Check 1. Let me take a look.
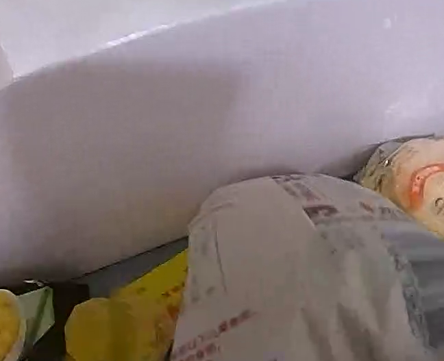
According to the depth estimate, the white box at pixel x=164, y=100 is 14 cm from the camera.
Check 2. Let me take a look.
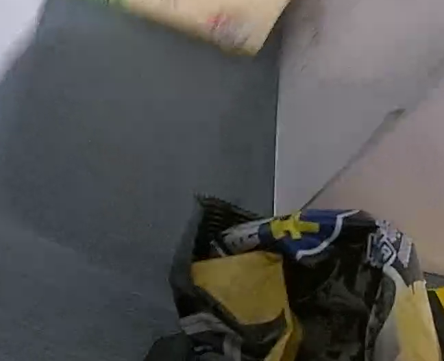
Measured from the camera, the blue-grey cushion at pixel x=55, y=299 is 13 cm away.
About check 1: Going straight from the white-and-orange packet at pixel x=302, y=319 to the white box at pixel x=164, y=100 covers 9 cm.
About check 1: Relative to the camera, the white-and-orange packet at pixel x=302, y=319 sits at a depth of 8 cm.
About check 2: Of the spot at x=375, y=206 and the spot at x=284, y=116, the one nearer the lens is the spot at x=375, y=206.
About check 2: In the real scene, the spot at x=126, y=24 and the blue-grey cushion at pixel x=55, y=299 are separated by 15 cm, point to point.
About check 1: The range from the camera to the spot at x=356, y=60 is 16 cm.
